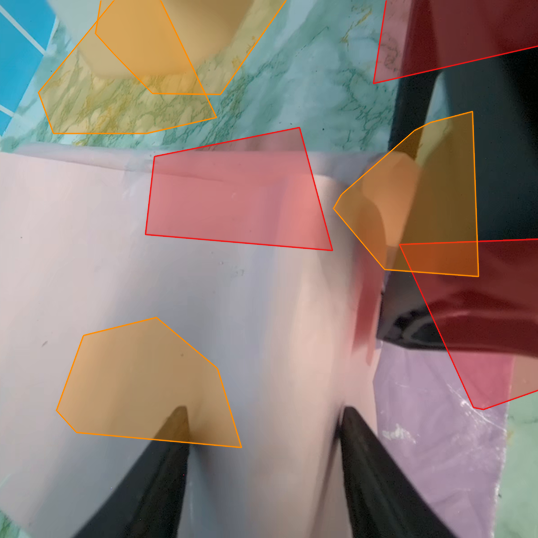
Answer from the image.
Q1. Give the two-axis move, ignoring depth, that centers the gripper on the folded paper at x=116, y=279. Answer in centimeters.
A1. left by 5.7 and up by 2.4

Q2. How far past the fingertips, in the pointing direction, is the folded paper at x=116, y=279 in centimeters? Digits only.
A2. 4.1

